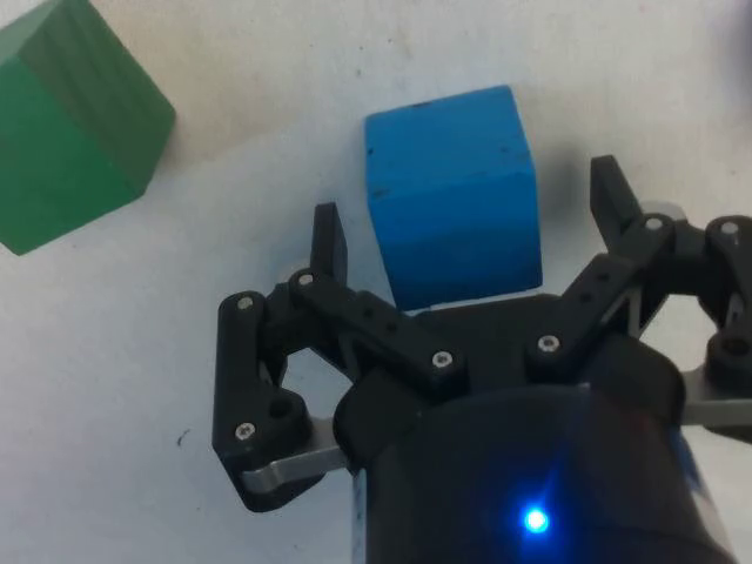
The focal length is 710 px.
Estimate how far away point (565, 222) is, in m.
0.28
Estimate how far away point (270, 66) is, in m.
0.23
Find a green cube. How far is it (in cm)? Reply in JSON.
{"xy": [87, 120], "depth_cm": 19.4}
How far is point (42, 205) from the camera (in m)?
0.21
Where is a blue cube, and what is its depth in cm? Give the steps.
Position in the image: (450, 173)
Endpoints: (372, 216), (534, 183)
Size in the image = sqrt((534 - 372)**2 + (216 - 183)**2) = 165 px
Physical size ~ 4.8 cm
Distance from the camera = focal length * physical size / size in the image = 710 * 4.8 / 165 = 20.7 cm
